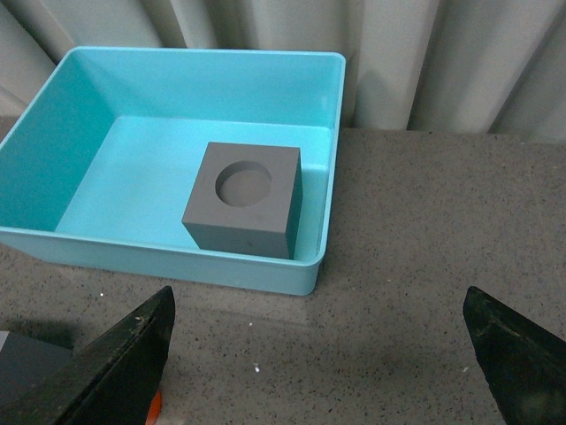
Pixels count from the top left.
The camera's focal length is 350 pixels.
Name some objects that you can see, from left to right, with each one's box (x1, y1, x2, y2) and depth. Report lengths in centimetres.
- light blue plastic bin: [0, 47, 345, 295]; 43.6 cm
- gray block: [182, 143, 302, 259]; 31.3 cm

